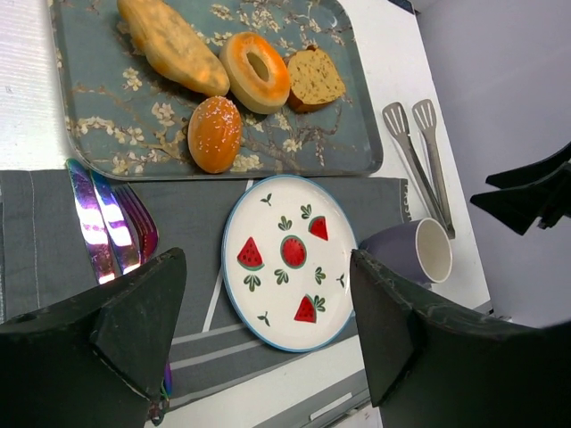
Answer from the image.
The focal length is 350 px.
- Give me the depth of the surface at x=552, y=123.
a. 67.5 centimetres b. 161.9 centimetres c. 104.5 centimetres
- a
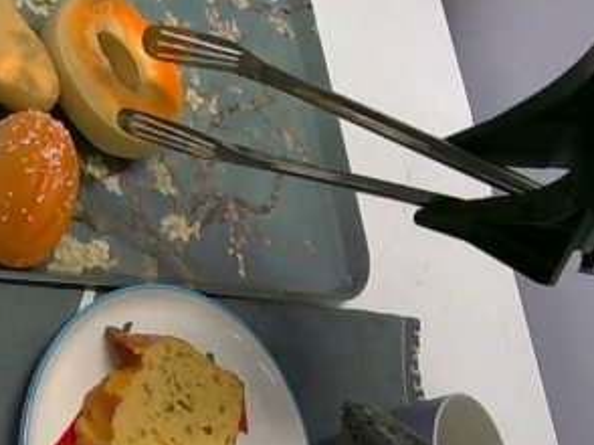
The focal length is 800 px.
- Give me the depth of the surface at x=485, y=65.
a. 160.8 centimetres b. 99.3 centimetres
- b
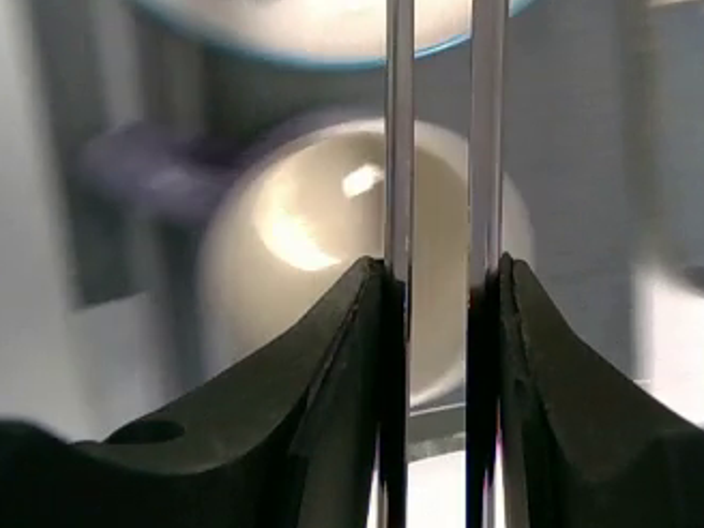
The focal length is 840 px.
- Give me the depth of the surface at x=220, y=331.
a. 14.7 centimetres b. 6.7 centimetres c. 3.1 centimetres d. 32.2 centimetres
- d
